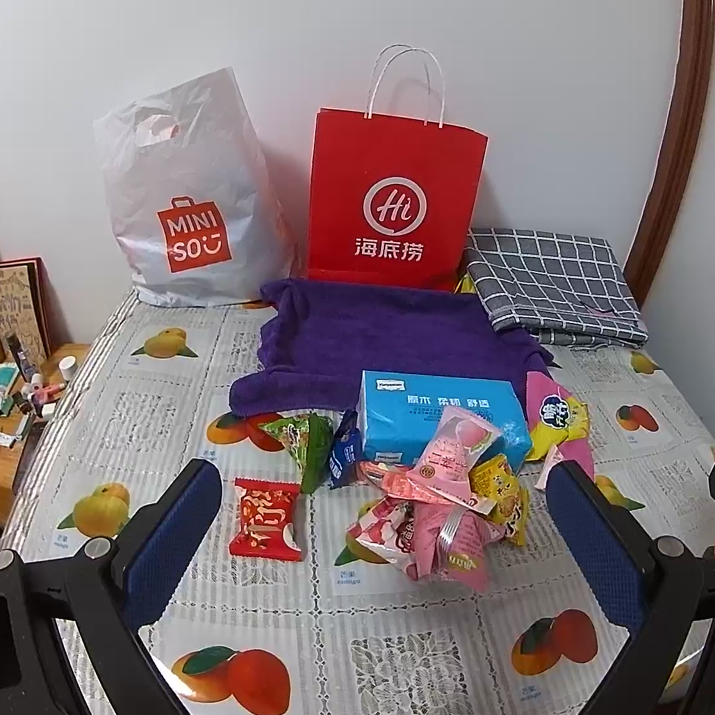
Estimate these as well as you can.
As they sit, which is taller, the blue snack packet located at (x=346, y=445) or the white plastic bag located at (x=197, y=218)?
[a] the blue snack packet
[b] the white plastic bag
b
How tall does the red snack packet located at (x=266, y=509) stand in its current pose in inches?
0.8 inches
